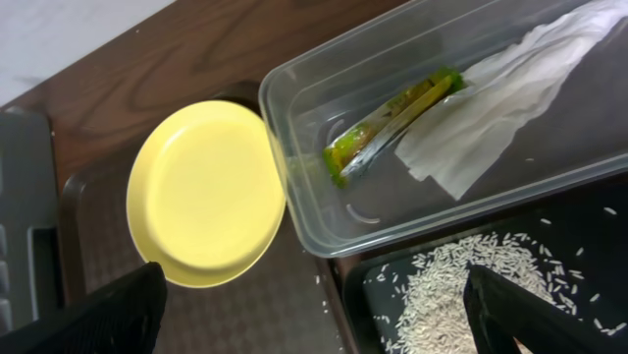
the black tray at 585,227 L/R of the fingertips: Right
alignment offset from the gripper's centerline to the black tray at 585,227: Right 201 mm / down 60 mm
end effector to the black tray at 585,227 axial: 125 mm
